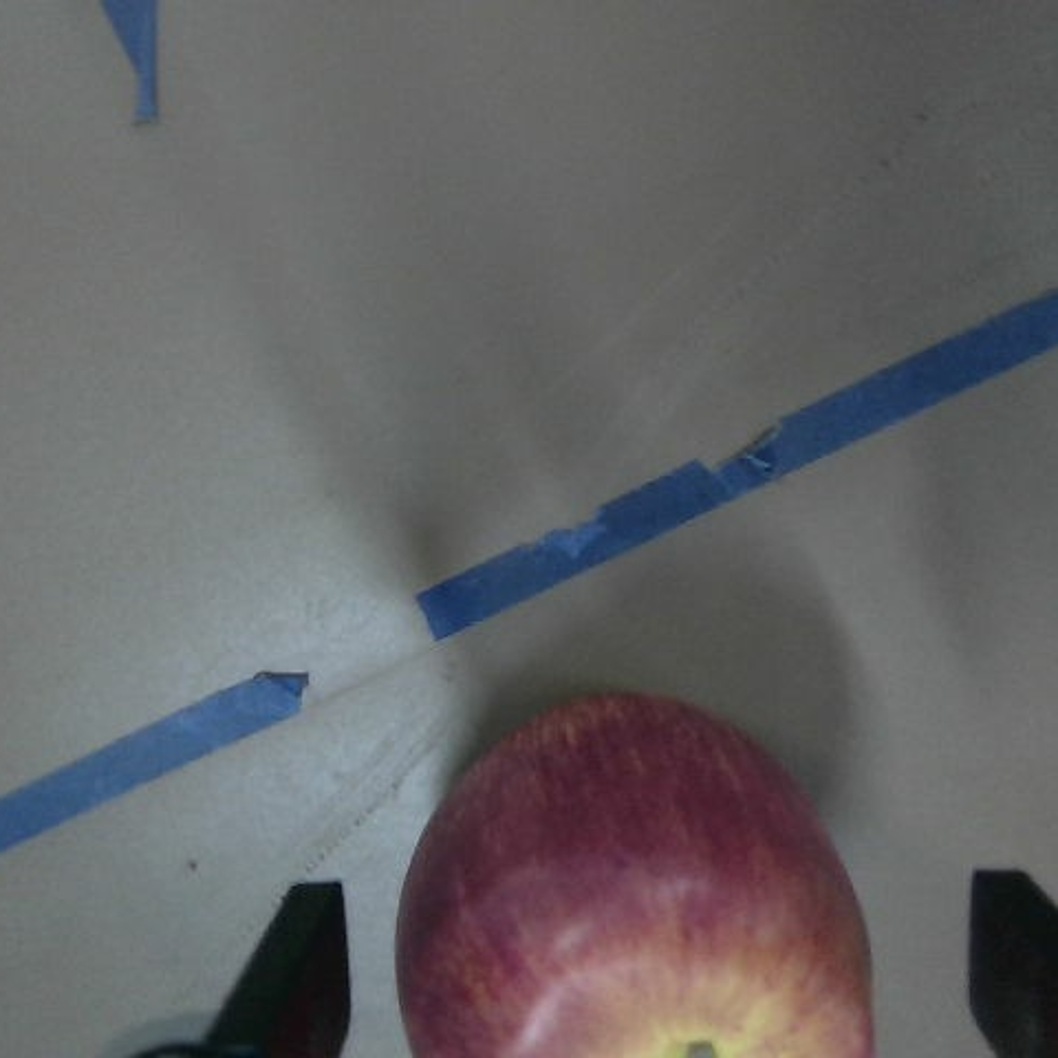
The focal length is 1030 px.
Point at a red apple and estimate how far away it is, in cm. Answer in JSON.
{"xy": [627, 891], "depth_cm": 14.0}
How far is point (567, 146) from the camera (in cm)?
17.6
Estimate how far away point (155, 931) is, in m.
0.204
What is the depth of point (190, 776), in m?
0.198
